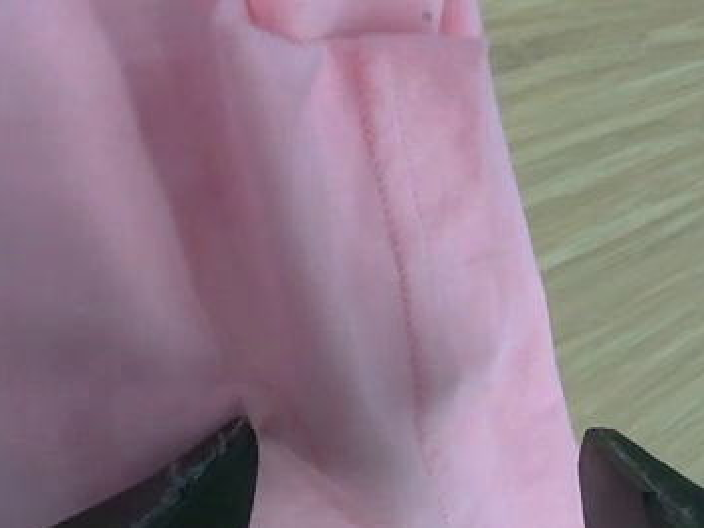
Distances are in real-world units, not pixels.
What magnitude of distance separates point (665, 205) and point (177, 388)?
147mm

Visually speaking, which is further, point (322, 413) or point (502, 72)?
point (502, 72)

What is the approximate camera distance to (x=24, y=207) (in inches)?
5.10

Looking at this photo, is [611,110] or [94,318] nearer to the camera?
[94,318]

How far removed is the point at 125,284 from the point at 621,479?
87mm

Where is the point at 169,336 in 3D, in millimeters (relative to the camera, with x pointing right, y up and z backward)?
(-32, -13, -141)

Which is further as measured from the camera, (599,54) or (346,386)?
(599,54)

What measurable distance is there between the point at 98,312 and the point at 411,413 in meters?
0.07

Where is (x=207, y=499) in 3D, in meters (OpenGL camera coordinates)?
(-0.021, -0.034, -0.114)

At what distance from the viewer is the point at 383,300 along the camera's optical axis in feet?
0.51

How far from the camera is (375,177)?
0.497 feet

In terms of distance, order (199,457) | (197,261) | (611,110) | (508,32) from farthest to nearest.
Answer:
(611,110), (508,32), (197,261), (199,457)

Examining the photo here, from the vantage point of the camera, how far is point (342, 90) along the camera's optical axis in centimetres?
14.5

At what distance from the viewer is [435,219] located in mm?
161

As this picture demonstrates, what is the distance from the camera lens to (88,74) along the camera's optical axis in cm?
13.4

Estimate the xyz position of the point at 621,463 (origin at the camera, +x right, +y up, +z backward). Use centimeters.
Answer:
(4.1, -3.0, -11.2)

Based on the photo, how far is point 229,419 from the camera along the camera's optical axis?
149mm

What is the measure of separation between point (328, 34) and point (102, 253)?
0.182 feet

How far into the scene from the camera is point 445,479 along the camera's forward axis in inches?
6.77

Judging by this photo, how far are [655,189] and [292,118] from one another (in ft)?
0.40

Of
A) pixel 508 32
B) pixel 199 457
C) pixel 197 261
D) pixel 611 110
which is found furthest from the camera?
pixel 611 110

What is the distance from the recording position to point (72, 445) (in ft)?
0.45

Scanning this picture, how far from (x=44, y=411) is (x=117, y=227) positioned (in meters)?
0.03
